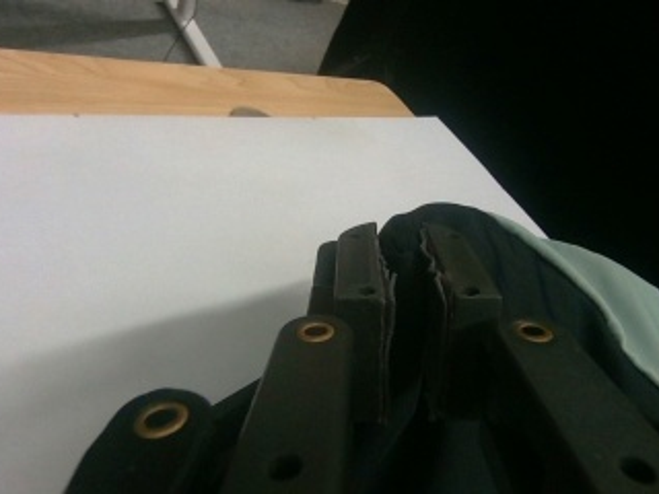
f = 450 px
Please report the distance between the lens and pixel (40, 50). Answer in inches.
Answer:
48 in.
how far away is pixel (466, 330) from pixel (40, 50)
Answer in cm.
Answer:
150 cm.
